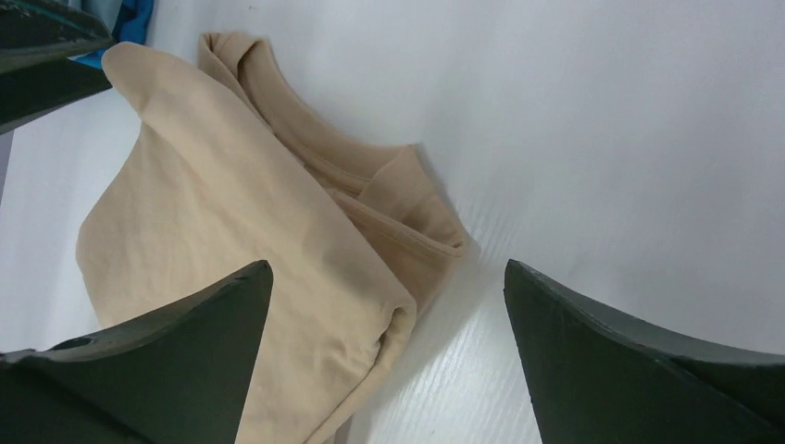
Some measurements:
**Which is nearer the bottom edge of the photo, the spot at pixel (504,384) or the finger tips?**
The spot at pixel (504,384).

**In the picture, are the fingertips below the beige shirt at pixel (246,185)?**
Yes.

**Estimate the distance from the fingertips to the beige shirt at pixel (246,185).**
10.0 cm.

